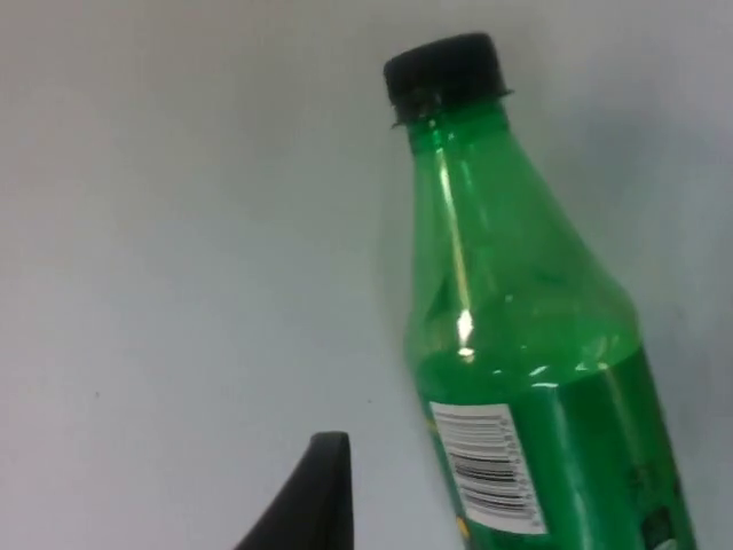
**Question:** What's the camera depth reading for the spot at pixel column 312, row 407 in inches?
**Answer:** 8.6 inches.

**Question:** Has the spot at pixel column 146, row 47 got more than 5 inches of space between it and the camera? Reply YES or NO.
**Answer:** YES.

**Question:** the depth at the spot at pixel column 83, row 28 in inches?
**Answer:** 7.9 inches.

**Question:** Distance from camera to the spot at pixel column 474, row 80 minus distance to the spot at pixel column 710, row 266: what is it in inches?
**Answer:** -1.6 inches.

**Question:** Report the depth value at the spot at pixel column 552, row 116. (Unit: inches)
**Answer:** 8.3 inches.

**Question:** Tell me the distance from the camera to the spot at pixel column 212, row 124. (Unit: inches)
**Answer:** 8.1 inches.

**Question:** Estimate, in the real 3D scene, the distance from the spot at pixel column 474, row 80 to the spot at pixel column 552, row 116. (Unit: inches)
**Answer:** 1.7 inches.

